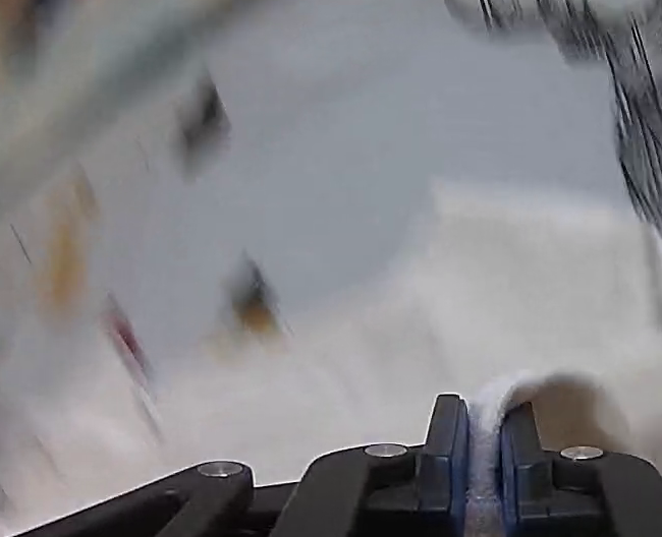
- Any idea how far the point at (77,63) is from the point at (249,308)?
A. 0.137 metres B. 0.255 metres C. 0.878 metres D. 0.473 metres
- D
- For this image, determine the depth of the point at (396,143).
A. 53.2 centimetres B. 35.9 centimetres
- B
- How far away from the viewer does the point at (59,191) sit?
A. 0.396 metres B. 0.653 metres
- B
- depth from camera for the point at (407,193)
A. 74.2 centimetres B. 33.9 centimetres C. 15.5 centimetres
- B
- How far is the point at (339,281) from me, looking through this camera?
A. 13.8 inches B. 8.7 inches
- A
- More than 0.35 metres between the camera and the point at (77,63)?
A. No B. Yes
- B
